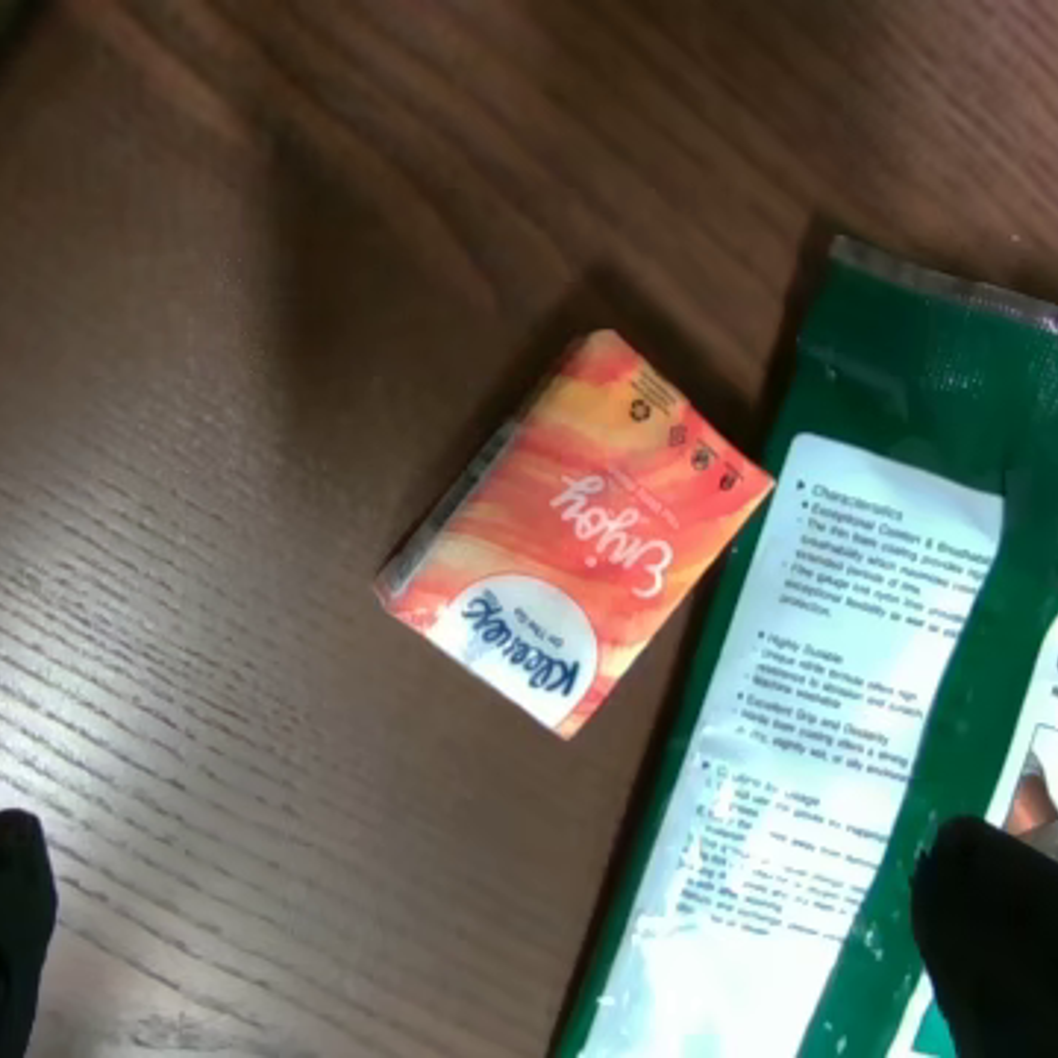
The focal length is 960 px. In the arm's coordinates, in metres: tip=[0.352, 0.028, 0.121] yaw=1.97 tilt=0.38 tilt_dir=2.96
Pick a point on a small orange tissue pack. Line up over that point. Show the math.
Small orange tissue pack: at (606, 495)
Where the gripper would land: (349, 593)
Offset right in the image ~ 0.051 m
Offset up in the image ~ 0.026 m
Image right, in the arm's axes = (cos(yaw), sin(yaw)) = (cos(1.97), sin(1.97)) = (-0.389, 0.921)
Image up, in the arm's axes = (-sin(yaw), cos(yaw)) = (-0.921, -0.389)
Move = offset right * image right + offset up * image up = 0.051 * (-0.389, 0.921) + 0.026 * (-0.921, -0.389) = (-0.044, 0.037) m
Target = tip + move = (0.352, 0.028) + (-0.044, 0.037) = (0.308, 0.065) m
Distance to move = sqrt((-0.044)**2 + 0.037**2) = 0.057 m
Lined up to begin with (within 0.02 m)? 0.057 >= 0.02, so no
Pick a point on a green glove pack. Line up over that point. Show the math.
Green glove pack: at (1018, 559)
Where the gripper would land: (349, 593)
Offset right in the image ~ 0.149 m
Offset up in the image ~ 0.011 m
Image right, in the arm's axes = (cos(yaw), sin(yaw)) = (cos(1.97), sin(1.97)) = (-0.389, 0.921)
Image up, in the arm's axes = (-sin(yaw), cos(yaw)) = (-0.921, -0.389)
Move = offset right * image right + offset up * image up = 0.149 * (-0.389, 0.921) + 0.011 * (-0.921, -0.389) = (-0.068, 0.133) m
Target = tip + move = (0.352, 0.028) + (-0.068, 0.133) = (0.284, 0.161) m
Distance to move = sqrt((-0.068)**2 + 0.133**2) = 0.149 m
Lined up to begin with (within 0.02 m)? 0.149 >= 0.02, so no
